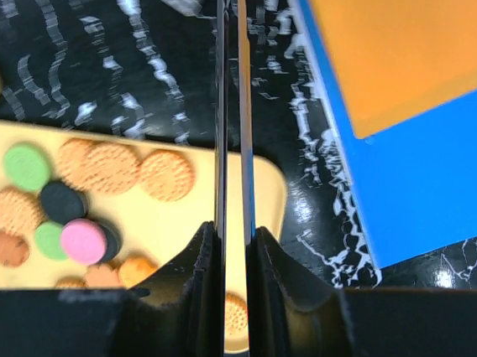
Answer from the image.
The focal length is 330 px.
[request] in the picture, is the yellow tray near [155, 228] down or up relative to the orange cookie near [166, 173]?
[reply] down
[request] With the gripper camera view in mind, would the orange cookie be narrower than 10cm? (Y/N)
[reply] Y.
